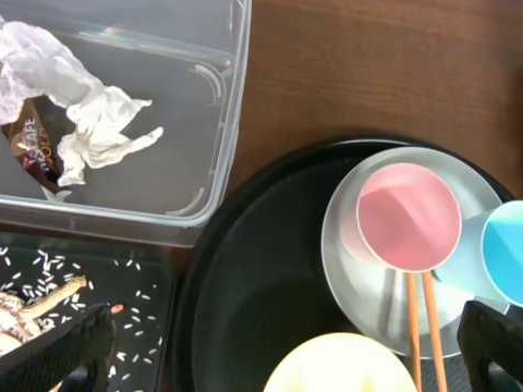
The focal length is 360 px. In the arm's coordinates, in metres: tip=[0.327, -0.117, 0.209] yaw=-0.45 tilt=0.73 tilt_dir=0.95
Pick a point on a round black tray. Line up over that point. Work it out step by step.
Round black tray: pixel (257, 305)
Spot straight below the gripper: (250, 299)
Offset right in the image ≈ 0.007 m
Offset up in the image ≈ -0.005 m
Image right, in the arm's axes = (cos(yaw), sin(yaw)) = (cos(-0.45), sin(-0.45)) = (0.900, -0.435)
Image up, in the arm's axes = (-sin(yaw), cos(yaw)) = (0.435, 0.900)
Move = offset right · image right + offset up · image up = 0.007 · (0.900, -0.435) + (-0.005) · (0.435, 0.900) = (0.004, -0.008) m
Goal = tip + move = (0.327, -0.117) + (0.004, -0.008) = (0.331, -0.125) m
Distance to move = √(0.004² + (-0.008)²) = 0.009 m
Lined up already (within 0.02 m)? 0.009 < 0.02, so yes
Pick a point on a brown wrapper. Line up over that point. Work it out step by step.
Brown wrapper: pixel (24, 132)
Spot straight below the gripper: (250, 299)
Offset right in the image ≈ -0.182 m
Offset up in the image ≈ 0.123 m
Image right, in the arm's axes = (cos(yaw), sin(yaw)) = (cos(-0.45), sin(-0.45)) = (0.900, -0.435)
Image up, in the arm's axes = (-sin(yaw), cos(yaw)) = (0.435, 0.900)
Move = offset right · image right + offset up · image up = -0.182 · (0.900, -0.435) + 0.123 · (0.435, 0.900) = (-0.110, 0.190) m
Goal = tip + move = (0.327, -0.117) + (-0.110, 0.190) = (0.217, 0.073) m
Distance to move = √((-0.110)² + 0.190²) = 0.220 m
Lined up already (within 0.02 m)? 0.220 ≥ 0.02, so no
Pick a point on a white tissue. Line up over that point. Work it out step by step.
White tissue: pixel (14, 65)
Spot straight below the gripper: (250, 299)
Offset right in the image ≈ -0.193 m
Offset up in the image ≈ 0.174 m
Image right, in the arm's axes = (cos(yaw), sin(yaw)) = (cos(-0.45), sin(-0.45)) = (0.900, -0.435)
Image up, in the arm's axes = (-sin(yaw), cos(yaw)) = (0.435, 0.900)
Move = offset right · image right + offset up · image up = -0.193 · (0.900, -0.435) + 0.174 · (0.435, 0.900) = (-0.098, 0.241) m
Goal = tip + move = (0.327, -0.117) + (-0.098, 0.241) = (0.229, 0.124) m
Distance to move = √((-0.098)² + 0.241²) = 0.260 m
Lined up already (within 0.02 m)? 0.260 ≥ 0.02, so no
